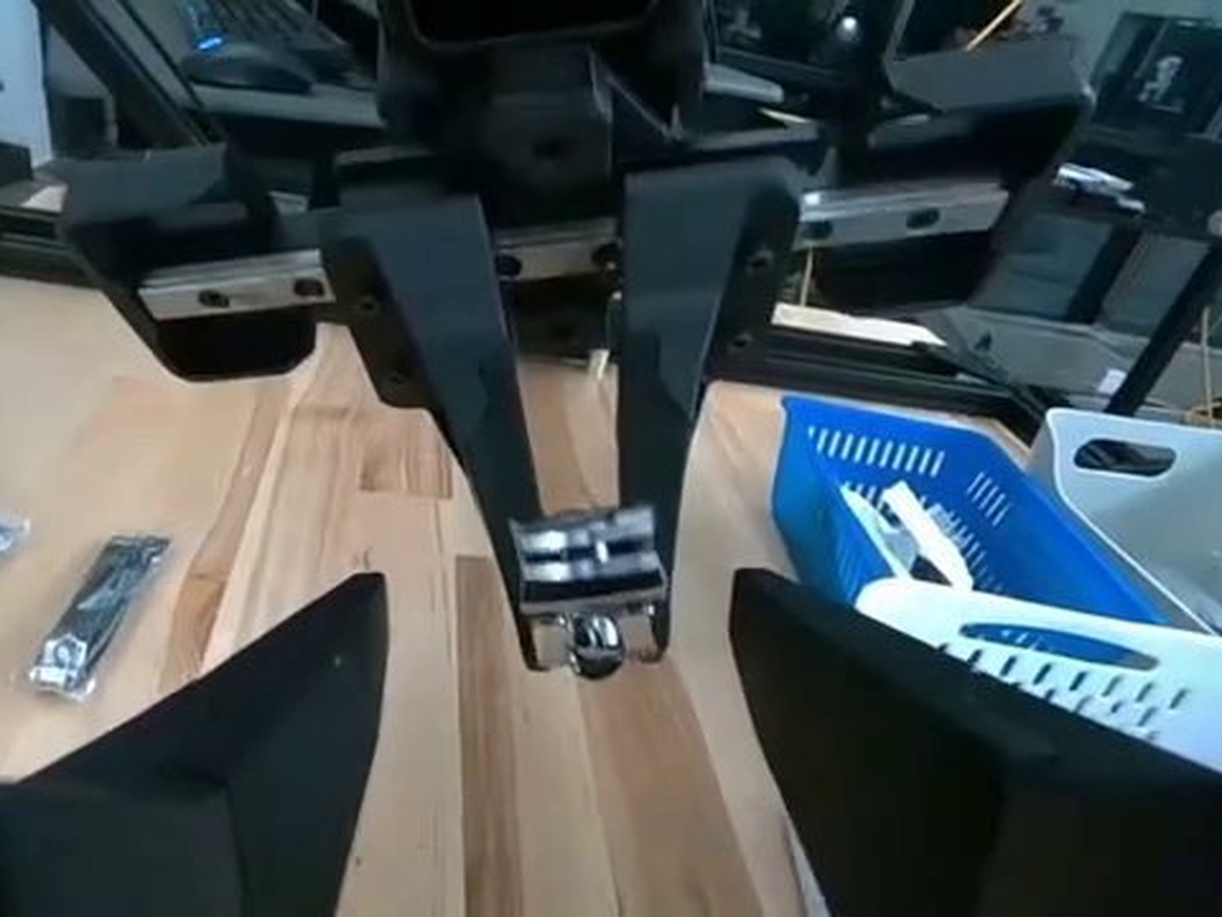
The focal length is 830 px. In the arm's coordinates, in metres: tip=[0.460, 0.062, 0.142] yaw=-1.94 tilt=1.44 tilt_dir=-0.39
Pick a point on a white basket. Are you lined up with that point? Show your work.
White basket: at (1195, 691)
Going straight down, the gripper lands: below the picture
Gap right in the picture ≈ 0.218 m
Gap up in the picture ≈ 0.098 m
Picture right, in the arm's axes = (cos(yaw), sin(yaw)) = (cos(-1.94), sin(-1.94)) = (-0.361, -0.933)
Picture up, in the arm's axes = (-sin(yaw), cos(yaw)) = (0.933, -0.361)
Move = gap right × picture right + gap up × picture up = 0.218 × (-0.361, -0.933) + 0.098 × (0.933, -0.361) = (0.013, -0.239) m
Target = tip + move = (0.460, 0.062) + (0.013, -0.239) = (0.473, -0.177) m
Length of the move = √(0.013² + (-0.239)²) = 0.239 m
Lined up (within 0.02 m)? 0.239 ≥ 0.02, so no
